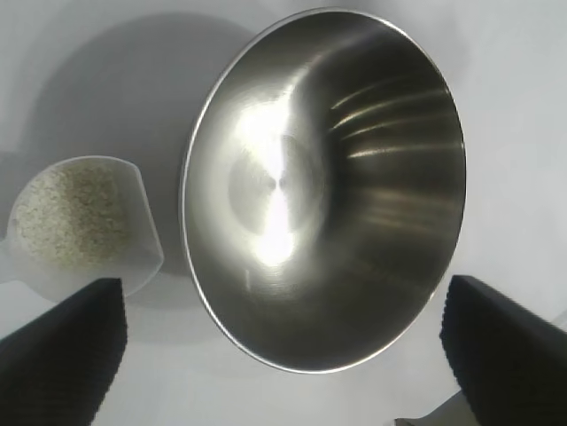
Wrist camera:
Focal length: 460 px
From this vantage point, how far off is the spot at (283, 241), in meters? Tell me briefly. The spot at (283, 241) sits 0.348 meters from the camera.
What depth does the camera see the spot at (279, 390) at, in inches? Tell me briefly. The spot at (279, 390) is at a depth of 15.1 inches.
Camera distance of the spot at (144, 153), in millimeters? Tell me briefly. In this image, the depth of the spot at (144, 153) is roughly 307 millimeters.
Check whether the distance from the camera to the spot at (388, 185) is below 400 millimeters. Yep.
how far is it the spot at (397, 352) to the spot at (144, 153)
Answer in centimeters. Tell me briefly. From the spot at (397, 352) to the spot at (144, 153) it is 30.5 centimeters.
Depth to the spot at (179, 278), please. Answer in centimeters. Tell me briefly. From where the picture was taken, the spot at (179, 278) is about 32.8 centimeters away.
